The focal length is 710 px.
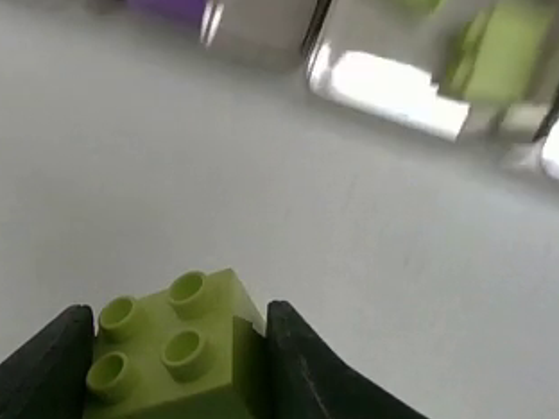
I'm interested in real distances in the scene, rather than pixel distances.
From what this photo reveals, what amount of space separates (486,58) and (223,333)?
0.167 meters

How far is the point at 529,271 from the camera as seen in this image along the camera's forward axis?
292 millimetres

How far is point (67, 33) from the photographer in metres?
0.287

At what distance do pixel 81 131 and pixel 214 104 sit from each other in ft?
0.187

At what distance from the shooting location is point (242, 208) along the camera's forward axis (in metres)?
0.293

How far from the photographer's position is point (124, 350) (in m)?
0.133

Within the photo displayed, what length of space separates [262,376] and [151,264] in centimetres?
17.3

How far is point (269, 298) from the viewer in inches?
11.66

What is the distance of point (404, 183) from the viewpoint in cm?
29.0

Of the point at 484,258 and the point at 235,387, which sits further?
the point at 484,258

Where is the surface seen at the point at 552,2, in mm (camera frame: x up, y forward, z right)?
(78, 280, 103)

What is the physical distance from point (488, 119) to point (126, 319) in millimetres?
196

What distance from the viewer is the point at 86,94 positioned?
0.289m

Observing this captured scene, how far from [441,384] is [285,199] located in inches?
3.93

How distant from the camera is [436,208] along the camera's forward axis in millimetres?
291

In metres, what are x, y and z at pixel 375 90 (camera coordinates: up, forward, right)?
(0.047, 0.286, 0.037)

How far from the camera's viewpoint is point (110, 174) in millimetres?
293

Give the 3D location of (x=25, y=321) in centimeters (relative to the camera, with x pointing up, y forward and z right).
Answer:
(-4.9, 30.0, -11.1)

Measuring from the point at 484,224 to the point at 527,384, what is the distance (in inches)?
2.69

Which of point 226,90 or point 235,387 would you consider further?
point 226,90
